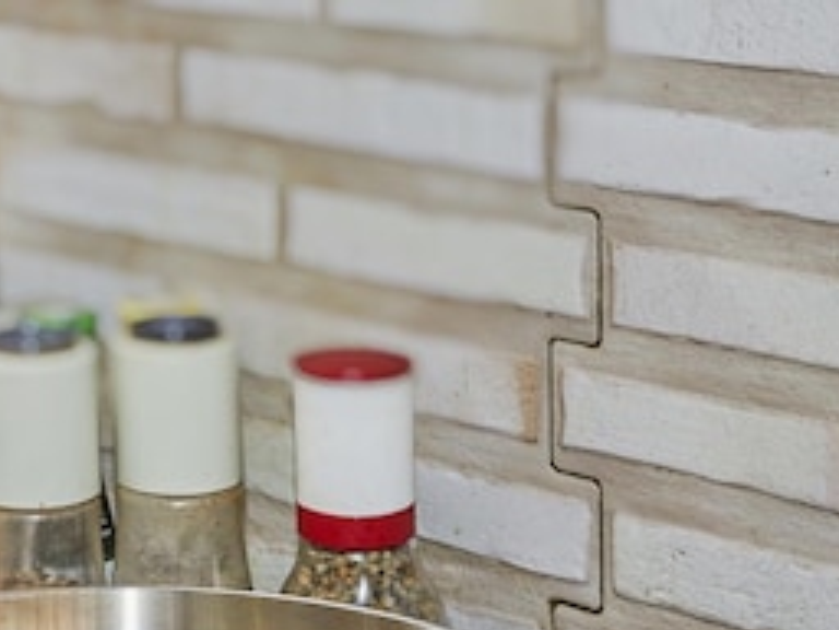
The spot at x=90, y=172 has a depth from the camera of 1.56 meters.
The camera sees the pepper grinder with red cap @ x=358, y=483 at a depth of 1.38 meters.
The distance from the camera to the spot at x=191, y=490 comes out to 1.43 meters.
The spot at x=480, y=365 sits 1.42 meters from the camera.
The depth of the spot at x=106, y=500 is 1.48 meters.
The segment joining the pepper grinder with red cap @ x=358, y=483 and the spot at x=480, y=365 has a length of 0.07 meters.
